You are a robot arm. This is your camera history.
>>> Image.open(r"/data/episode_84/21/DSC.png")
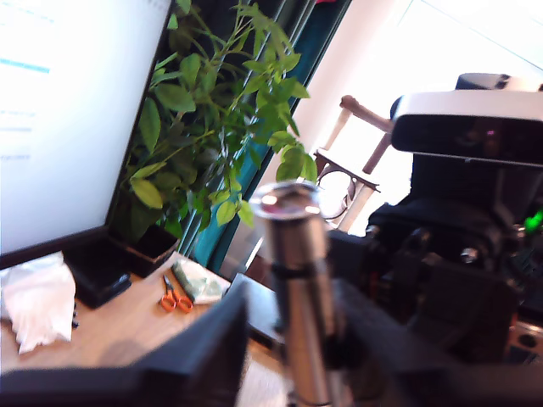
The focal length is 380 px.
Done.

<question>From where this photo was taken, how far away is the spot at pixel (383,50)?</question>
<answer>92.3 in</answer>
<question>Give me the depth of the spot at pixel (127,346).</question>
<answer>20.5 in</answer>
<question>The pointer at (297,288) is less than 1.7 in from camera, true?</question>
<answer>no</answer>
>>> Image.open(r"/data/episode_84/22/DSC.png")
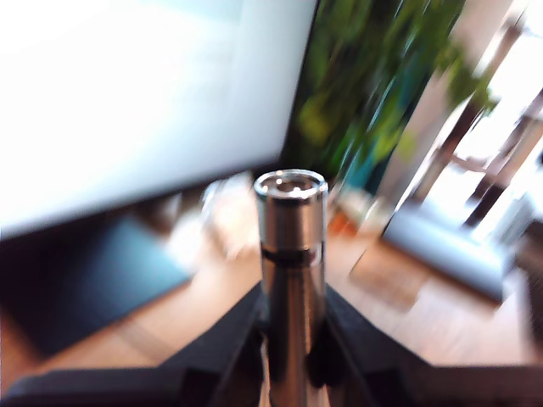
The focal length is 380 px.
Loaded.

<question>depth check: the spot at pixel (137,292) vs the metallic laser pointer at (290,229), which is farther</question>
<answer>the spot at pixel (137,292)</answer>
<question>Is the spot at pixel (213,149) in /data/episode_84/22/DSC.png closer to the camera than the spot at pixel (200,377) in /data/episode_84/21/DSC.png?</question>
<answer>no</answer>
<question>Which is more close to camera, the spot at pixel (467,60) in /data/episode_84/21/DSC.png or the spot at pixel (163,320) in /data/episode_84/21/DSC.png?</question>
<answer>the spot at pixel (163,320) in /data/episode_84/21/DSC.png</answer>
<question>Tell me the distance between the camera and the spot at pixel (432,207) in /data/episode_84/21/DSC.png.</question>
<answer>8.2 in</answer>
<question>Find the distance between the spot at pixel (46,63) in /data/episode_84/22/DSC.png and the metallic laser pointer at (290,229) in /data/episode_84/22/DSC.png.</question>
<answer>10.2 in</answer>
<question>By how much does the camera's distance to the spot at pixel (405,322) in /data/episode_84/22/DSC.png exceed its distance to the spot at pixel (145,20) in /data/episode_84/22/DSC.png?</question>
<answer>9.2 in</answer>
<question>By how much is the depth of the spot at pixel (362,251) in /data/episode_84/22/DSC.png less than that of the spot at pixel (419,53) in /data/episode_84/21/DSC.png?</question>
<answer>66.4 in</answer>
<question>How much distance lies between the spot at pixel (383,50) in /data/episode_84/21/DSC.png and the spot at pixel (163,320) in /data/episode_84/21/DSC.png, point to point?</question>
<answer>88.2 in</answer>
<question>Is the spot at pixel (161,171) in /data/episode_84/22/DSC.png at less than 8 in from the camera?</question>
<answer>no</answer>
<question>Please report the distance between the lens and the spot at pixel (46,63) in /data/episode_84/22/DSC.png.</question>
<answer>10.1 in</answer>
